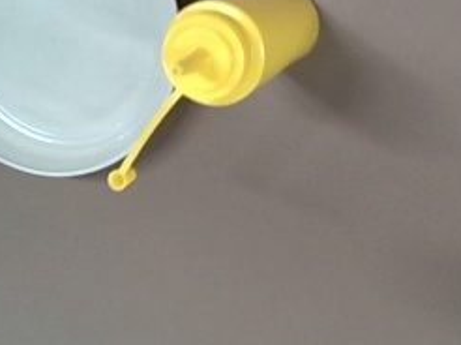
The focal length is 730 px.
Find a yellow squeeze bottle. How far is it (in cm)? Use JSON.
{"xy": [229, 44], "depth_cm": 31.1}
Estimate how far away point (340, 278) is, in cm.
48.5
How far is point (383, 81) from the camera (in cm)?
44.8
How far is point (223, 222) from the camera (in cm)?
49.8
